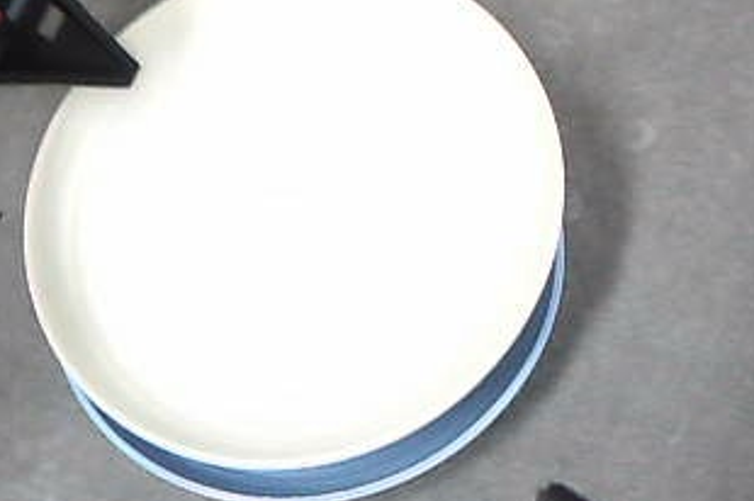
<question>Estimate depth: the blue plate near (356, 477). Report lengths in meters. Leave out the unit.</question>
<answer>0.380</answer>
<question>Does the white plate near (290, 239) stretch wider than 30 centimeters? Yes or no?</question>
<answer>No</answer>
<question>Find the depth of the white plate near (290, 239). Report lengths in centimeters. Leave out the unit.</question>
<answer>41.0</answer>
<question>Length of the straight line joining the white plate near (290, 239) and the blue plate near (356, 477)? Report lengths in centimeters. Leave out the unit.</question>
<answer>9.1</answer>
